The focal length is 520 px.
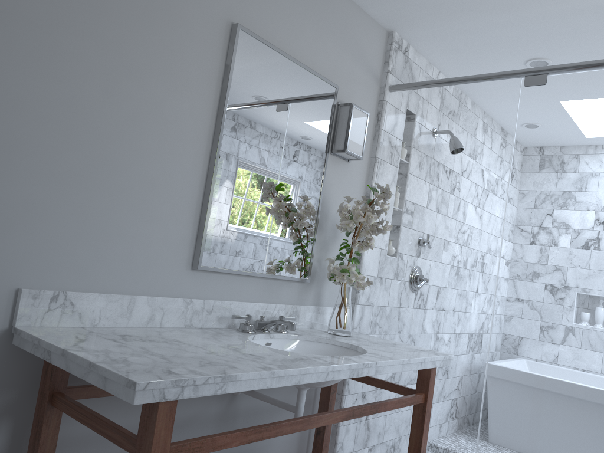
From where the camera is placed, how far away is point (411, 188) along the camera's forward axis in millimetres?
6262

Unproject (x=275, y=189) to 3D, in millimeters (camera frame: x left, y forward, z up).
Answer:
(117, 2282, 161)

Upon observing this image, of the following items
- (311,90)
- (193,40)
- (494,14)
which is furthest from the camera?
(494,14)

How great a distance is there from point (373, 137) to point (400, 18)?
0.64m

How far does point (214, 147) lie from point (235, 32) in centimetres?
46

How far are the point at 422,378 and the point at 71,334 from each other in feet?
4.81

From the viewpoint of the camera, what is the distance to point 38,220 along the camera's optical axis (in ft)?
5.07

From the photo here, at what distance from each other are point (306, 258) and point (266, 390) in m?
0.63

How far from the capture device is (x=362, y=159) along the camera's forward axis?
2.68 m

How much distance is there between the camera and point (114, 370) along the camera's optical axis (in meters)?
1.17

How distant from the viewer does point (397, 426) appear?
16.8 ft

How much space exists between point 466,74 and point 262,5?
170 cm

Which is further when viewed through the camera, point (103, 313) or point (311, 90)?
point (311, 90)

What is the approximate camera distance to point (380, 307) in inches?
216

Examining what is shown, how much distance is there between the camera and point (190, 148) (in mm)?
1953

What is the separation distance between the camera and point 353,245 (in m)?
2.47

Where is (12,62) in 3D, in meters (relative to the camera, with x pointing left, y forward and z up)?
(0.81, 1.46, 0.46)

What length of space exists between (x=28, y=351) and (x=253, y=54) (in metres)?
1.37

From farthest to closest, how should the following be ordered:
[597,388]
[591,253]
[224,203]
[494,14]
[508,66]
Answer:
[591,253]
[597,388]
[508,66]
[494,14]
[224,203]

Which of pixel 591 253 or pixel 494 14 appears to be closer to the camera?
pixel 494 14

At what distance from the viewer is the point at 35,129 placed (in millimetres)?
1523

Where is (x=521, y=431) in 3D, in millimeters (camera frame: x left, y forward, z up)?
(-2082, 4970, -1948)

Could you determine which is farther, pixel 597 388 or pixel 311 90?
pixel 597 388
